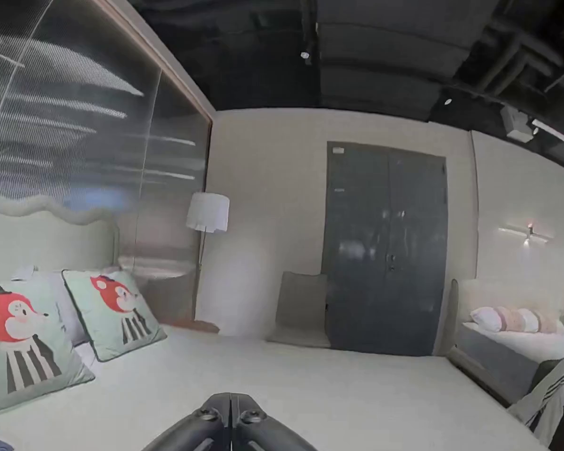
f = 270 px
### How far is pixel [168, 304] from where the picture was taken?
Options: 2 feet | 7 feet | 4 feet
7 feet

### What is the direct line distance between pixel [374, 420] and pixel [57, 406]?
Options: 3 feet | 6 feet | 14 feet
3 feet

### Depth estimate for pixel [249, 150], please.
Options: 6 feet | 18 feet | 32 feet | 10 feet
10 feet

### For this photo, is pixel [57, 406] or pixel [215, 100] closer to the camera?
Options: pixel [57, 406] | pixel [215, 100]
pixel [57, 406]

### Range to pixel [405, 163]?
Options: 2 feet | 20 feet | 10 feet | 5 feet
10 feet

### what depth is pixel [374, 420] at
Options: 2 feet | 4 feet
2 feet

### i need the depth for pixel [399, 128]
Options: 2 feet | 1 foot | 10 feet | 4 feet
10 feet

